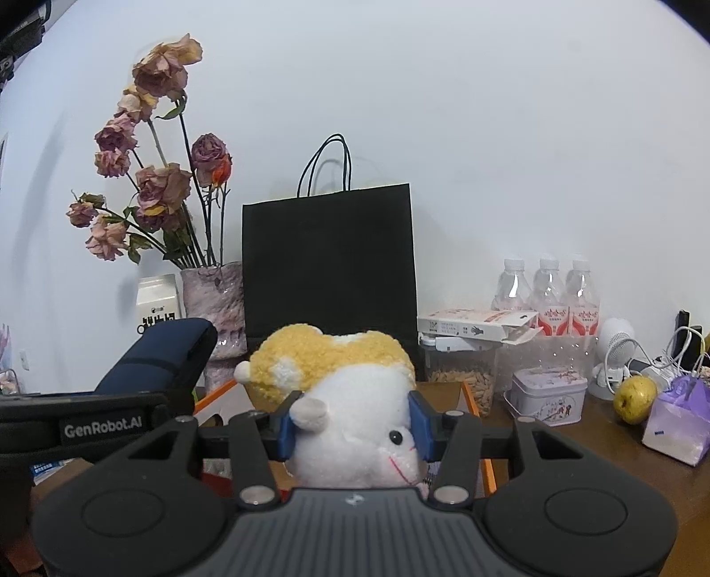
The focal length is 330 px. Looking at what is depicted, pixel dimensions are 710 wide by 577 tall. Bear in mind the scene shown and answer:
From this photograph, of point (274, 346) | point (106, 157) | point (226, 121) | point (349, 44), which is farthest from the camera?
point (226, 121)

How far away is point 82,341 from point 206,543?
105.1 cm

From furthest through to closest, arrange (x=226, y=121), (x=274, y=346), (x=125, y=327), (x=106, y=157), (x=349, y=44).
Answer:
(x=125, y=327)
(x=226, y=121)
(x=349, y=44)
(x=106, y=157)
(x=274, y=346)

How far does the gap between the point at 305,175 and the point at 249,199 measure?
0.377 ft

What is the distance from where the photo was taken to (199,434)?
83 mm

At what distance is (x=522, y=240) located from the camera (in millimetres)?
473

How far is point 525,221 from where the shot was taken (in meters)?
0.47

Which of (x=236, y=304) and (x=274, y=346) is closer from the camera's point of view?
(x=274, y=346)

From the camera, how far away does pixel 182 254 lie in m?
0.47

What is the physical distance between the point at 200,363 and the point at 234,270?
0.30 metres

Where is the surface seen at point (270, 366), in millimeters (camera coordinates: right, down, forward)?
(-46, 26, 175)

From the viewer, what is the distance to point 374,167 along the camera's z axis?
49.9 cm

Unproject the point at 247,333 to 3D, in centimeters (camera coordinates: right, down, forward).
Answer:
(-16.2, 2.1, 47.9)

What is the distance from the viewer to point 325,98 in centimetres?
48.7

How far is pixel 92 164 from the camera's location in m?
0.61

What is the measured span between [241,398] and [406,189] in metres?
0.37

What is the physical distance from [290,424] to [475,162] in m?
0.51

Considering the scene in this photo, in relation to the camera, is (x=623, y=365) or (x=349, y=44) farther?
(x=349, y=44)

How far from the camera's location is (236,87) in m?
0.51

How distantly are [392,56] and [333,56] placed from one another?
0.359 feet

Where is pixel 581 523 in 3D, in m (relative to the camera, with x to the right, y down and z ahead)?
(0.040, 0.036, 0.040)

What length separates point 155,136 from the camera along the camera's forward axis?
0.39m

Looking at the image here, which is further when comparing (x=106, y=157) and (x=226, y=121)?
(x=226, y=121)
